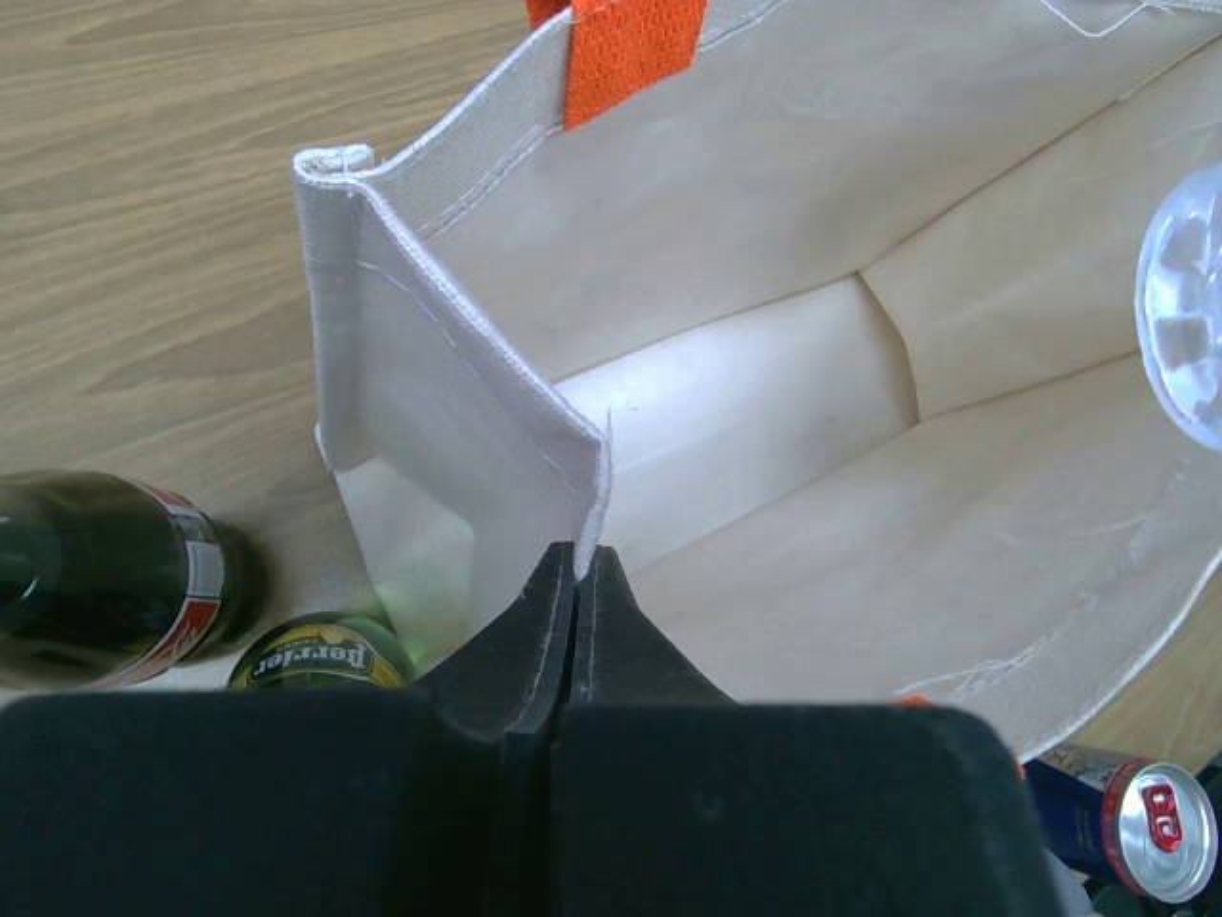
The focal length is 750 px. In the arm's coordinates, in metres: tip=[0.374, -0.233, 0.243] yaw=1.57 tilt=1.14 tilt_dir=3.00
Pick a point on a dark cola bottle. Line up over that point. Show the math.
Dark cola bottle: pixel (96, 583)
Spot straight below the gripper: (461, 614)
Error right in the image ≈ -0.098 m
Error up in the image ≈ -0.004 m
Image right, in the arm's axes = (cos(yaw), sin(yaw)) = (cos(1.57), sin(1.57)) = (0.001, 1.000)
Image up, in the arm's axes = (-sin(yaw), cos(yaw)) = (-1.000, 0.001)
Move = error right * image right + error up * image up = -0.098 * (0.001, 1.000) + (-0.004) * (-1.000, 0.001) = (0.004, -0.098) m
New position = tip + move = (0.374, -0.233) + (0.004, -0.098) = (0.378, -0.331) m
Distance to move = sqrt(0.004^2 + (-0.098)^2) = 0.098 m
Lined up before the move (within 0.02 m)? 0.098 >= 0.02, so no
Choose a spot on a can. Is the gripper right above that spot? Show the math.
Can: pixel (1131, 824)
Spot straight below the gripper: (461, 614)
Error right in the image ≈ 0.250 m
Error up in the image ≈ -0.084 m
Image right, in the arm's axes = (cos(yaw), sin(yaw)) = (cos(1.57), sin(1.57)) = (0.001, 1.000)
Image up, in the arm's axes = (-sin(yaw), cos(yaw)) = (-1.000, 0.001)
Move = error right * image right + error up * image up = 0.250 * (0.001, 1.000) + (-0.084) * (-1.000, 0.001) = (0.084, 0.250) m
New position = tip + move = (0.374, -0.233) + (0.084, 0.250) = (0.458, 0.017) m
Distance to move = sqrt(0.084^2 + 0.250^2) = 0.264 m
Lined up (within 0.02 m)? 0.264 >= 0.02, so no
